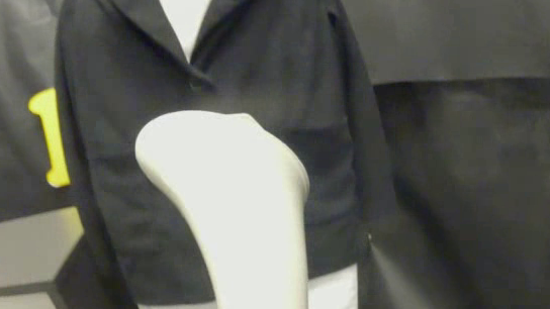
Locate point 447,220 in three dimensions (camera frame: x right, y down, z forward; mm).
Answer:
(326, 128, 543)

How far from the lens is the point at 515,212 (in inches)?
15.77

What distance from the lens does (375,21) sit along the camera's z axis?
0.596 metres

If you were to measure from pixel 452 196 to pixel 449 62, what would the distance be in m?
0.275

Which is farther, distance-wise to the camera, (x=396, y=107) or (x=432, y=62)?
(x=396, y=107)

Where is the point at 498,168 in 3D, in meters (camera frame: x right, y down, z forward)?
(0.349, 0.003, 0.425)

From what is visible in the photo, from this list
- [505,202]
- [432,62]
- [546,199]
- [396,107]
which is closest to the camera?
[546,199]

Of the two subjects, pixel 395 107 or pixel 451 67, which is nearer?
pixel 451 67

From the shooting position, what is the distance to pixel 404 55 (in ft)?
1.817

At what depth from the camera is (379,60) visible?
2.014ft

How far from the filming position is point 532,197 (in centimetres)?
36.9

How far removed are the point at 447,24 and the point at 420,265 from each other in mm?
562

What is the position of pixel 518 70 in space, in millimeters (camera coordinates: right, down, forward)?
(341, -166, 356)

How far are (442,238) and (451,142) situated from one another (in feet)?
0.722

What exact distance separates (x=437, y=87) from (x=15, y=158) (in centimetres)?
87.3

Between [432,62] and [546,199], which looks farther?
[432,62]

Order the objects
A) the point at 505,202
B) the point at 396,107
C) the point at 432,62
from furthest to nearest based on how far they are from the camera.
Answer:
the point at 396,107 > the point at 432,62 > the point at 505,202

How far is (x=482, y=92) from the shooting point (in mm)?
427

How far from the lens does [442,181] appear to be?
0.543 meters

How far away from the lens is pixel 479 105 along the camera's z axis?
0.438 metres

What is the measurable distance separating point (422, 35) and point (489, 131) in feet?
0.734

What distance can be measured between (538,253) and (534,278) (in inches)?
2.02

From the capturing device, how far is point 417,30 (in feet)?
1.670
